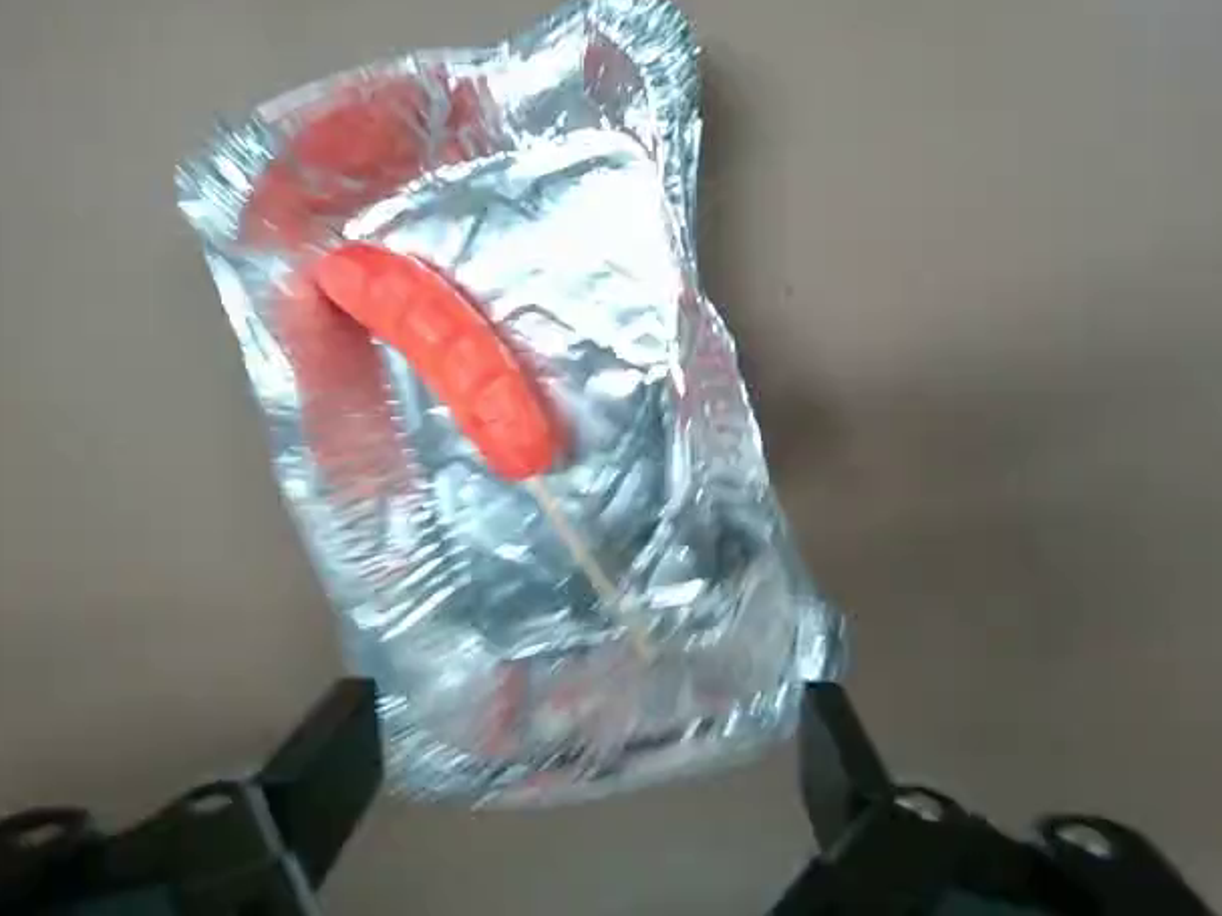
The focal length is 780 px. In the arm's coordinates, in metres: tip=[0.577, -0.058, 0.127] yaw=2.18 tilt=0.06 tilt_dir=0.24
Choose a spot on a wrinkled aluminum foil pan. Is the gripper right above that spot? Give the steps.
Wrinkled aluminum foil pan: at (653, 615)
Going straight down, the gripper lands at: (625, 527)
Gap right in the picture ≈ 0.010 m
Gap up in the picture ≈ -0.030 m
Picture right, in the arm's axes = (cos(yaw), sin(yaw)) = (cos(2.18), sin(2.18)) = (-0.572, 0.820)
Picture up, in the arm's axes = (-sin(yaw), cos(yaw)) = (-0.820, -0.572)
Move = gap right · picture right + gap up · picture up = 0.010 · (-0.572, 0.820) + (-0.030) · (-0.820, -0.572) = (0.019, 0.025) m
New position = tip + move = (0.577, -0.058) + (0.019, 0.025) = (0.596, -0.033) m
Length of the move = √(0.019² + 0.025²) = 0.031 m
Lined up (within 0.02 m)? 0.031 ≥ 0.02, so no
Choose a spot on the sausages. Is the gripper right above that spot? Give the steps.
Sausages: at (441, 353)
Going straight down, the gripper lands at: (625, 527)
Gap right in the picture ≈ -0.059 m
Gap up in the picture ≈ 0.061 m
Picture right, in the arm's axes = (cos(yaw), sin(yaw)) = (cos(2.18), sin(2.18)) = (-0.572, 0.820)
Picture up, in the arm's axes = (-sin(yaw), cos(yaw)) = (-0.820, -0.572)
Move = gap right · picture right + gap up · picture up = -0.059 · (-0.572, 0.820) + 0.061 · (-0.820, -0.572) = (-0.016, -0.083) m
New position = tip + move = (0.577, -0.058) + (-0.016, -0.083) = (0.561, -0.141) m
Length of the move = √((-0.016)² + (-0.083)²) = 0.085 m
Lined up (within 0.02 m)? 0.085 ≥ 0.02, so no
